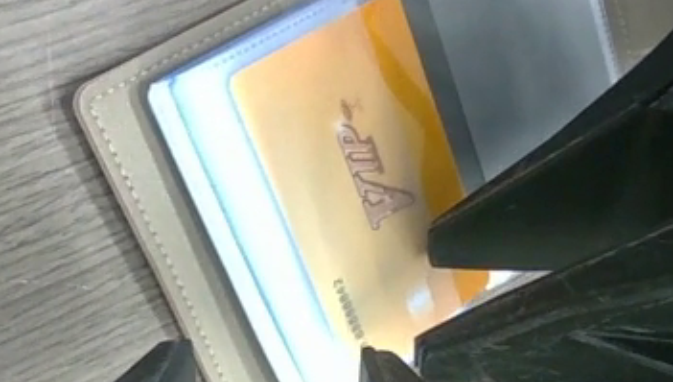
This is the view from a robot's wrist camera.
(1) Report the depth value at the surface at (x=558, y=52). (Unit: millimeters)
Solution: 243 mm
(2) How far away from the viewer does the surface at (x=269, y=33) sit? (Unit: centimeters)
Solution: 19.4 cm
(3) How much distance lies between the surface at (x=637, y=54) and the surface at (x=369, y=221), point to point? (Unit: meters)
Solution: 0.118 m
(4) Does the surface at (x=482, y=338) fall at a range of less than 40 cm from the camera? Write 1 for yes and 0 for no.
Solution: 1
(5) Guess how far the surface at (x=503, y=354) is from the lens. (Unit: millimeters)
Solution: 174 mm
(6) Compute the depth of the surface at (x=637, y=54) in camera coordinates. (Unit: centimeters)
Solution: 27.4 cm
